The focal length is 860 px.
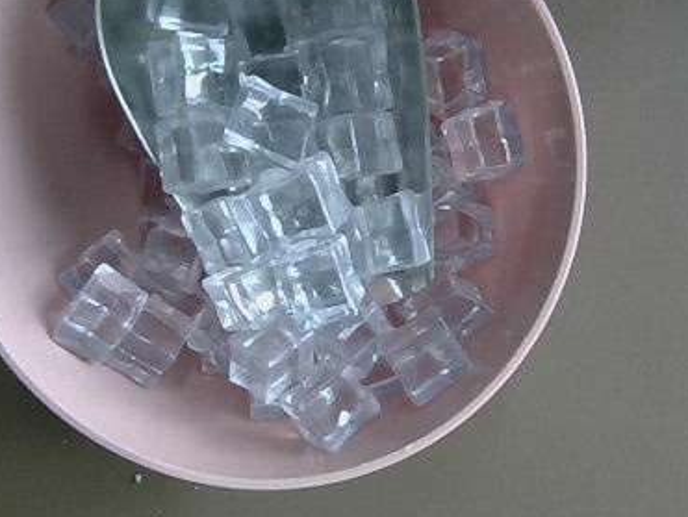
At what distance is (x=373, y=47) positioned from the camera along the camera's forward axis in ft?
0.897

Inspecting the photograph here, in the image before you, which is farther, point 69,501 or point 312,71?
point 69,501

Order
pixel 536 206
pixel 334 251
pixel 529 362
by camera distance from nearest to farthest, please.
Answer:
pixel 334 251 → pixel 536 206 → pixel 529 362

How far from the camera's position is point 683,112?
0.357m

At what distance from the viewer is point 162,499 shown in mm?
371

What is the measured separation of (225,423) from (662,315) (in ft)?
0.622

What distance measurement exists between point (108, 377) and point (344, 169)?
0.112 metres

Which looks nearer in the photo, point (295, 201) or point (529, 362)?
point (295, 201)

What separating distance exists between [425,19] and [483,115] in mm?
44

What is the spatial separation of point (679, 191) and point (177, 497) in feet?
0.826

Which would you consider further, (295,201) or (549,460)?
(549,460)

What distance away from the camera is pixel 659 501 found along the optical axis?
0.364m

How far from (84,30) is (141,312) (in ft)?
0.321

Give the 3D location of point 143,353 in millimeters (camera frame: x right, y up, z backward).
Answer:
(-71, -34, -306)

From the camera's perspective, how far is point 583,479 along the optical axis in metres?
0.364

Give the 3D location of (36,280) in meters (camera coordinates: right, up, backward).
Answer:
(-0.107, -0.008, -0.303)

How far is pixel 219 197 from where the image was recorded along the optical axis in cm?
27.9

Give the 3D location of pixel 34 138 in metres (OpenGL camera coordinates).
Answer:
(-0.108, 0.042, -0.308)

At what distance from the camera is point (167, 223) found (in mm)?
321

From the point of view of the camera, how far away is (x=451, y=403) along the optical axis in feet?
0.907

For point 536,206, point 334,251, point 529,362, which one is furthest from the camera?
point 529,362

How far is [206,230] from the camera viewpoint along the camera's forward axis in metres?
0.282

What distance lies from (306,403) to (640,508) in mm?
175
